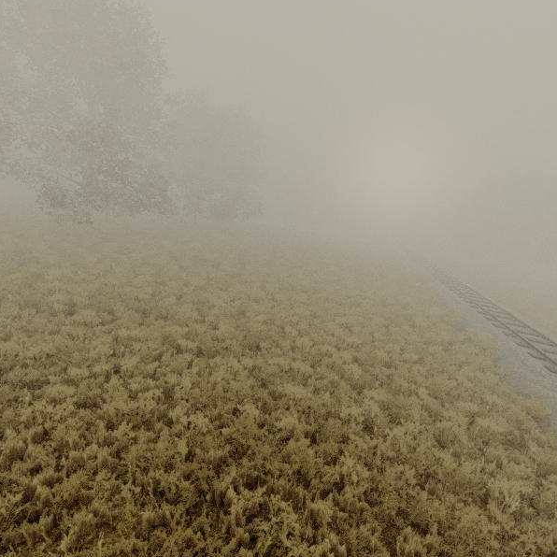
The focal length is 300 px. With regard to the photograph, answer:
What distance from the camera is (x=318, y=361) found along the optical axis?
990 cm

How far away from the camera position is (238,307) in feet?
41.7

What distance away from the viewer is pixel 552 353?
13.0m

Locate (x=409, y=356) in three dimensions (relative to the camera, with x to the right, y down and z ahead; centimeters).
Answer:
(470, 279, 1071)

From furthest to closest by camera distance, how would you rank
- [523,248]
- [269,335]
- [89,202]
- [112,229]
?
[523,248] → [112,229] → [89,202] → [269,335]

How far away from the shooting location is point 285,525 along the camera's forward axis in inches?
179

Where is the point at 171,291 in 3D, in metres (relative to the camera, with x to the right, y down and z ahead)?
(-4.76, 0.55, 13.35)

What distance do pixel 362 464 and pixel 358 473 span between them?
249 millimetres

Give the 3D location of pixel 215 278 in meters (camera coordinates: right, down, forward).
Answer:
(-3.54, 0.01, 16.80)

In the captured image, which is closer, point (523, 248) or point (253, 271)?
point (253, 271)

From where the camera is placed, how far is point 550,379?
1048 centimetres

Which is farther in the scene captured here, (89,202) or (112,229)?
(112,229)

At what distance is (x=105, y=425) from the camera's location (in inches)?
238

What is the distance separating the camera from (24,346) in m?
8.18

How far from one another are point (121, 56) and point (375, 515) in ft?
91.6

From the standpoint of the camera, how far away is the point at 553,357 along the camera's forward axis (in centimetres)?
1261

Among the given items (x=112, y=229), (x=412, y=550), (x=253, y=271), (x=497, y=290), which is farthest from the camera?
(x=497, y=290)

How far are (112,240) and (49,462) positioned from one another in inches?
783

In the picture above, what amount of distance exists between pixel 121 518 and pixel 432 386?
862cm

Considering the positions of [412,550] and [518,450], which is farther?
[518,450]
